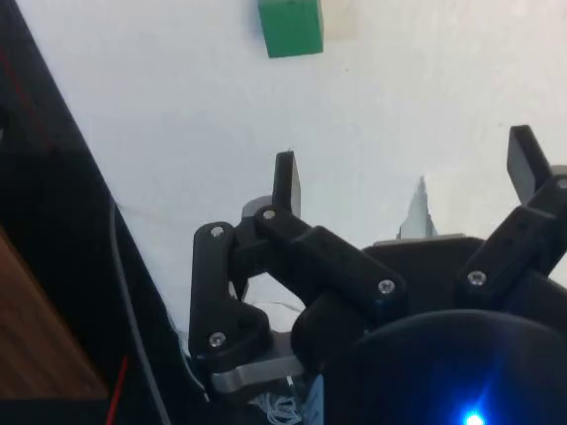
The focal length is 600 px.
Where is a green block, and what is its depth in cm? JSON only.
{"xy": [291, 19], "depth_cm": 50.2}
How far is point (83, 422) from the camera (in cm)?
174.7
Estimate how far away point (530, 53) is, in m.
0.57
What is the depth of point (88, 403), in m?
1.79
